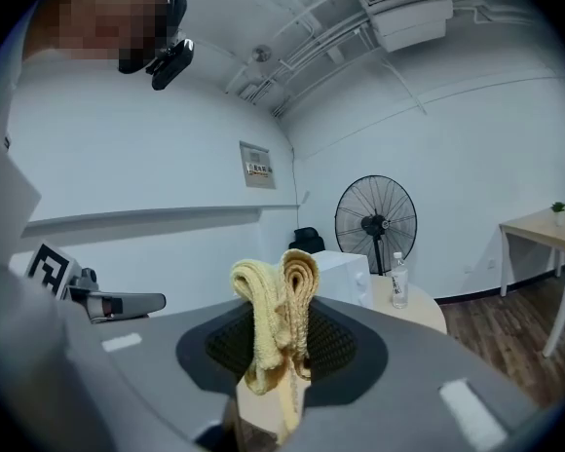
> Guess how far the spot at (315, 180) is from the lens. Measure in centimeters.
approximately 193.1 cm
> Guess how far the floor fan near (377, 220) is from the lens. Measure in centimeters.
approximately 105.9 cm
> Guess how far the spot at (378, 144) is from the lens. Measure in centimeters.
approximately 134.6 cm
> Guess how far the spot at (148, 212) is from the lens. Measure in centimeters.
approximately 86.9 cm
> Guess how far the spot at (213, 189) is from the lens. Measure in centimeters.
approximately 120.1 cm
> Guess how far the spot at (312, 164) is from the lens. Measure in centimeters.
approximately 192.9 cm
